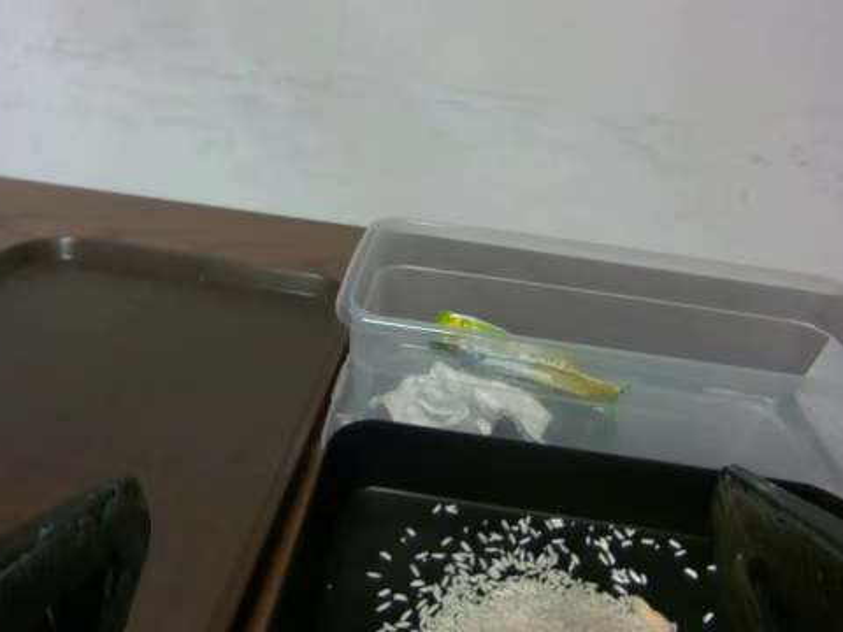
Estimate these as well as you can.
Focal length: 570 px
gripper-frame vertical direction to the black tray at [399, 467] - down
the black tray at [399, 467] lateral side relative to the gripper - left
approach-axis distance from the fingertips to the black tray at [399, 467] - 0.171 m
